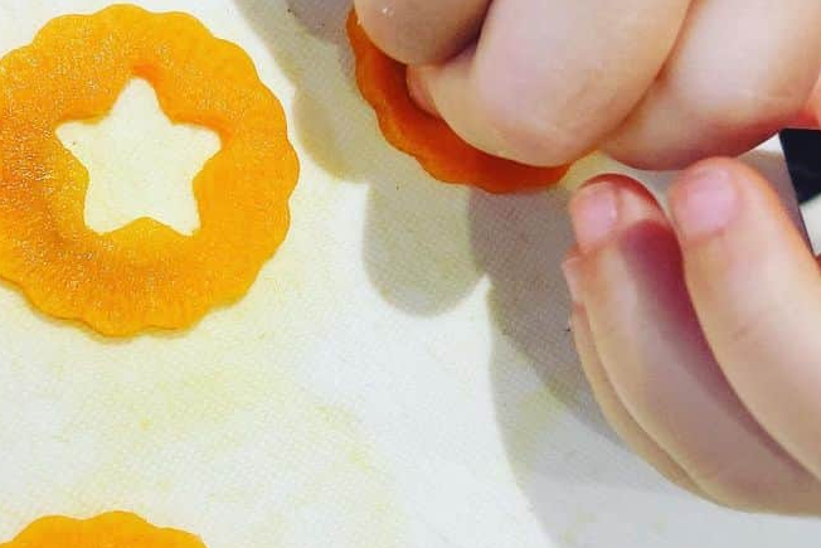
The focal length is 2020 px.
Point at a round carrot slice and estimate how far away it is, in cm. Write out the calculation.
Pixel: (142, 247)
Endpoints: (124, 334), (145, 13)
Size in the image = √((145 − 124)² + (334 − 13)²) = 322 px
Real size ≈ 3.6 cm
Distance = focal length × real size / size in the image = 2020 × 3.6 / 322 = 22.6 cm
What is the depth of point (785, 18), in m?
0.198
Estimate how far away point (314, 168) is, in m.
0.232
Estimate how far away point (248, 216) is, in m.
0.225
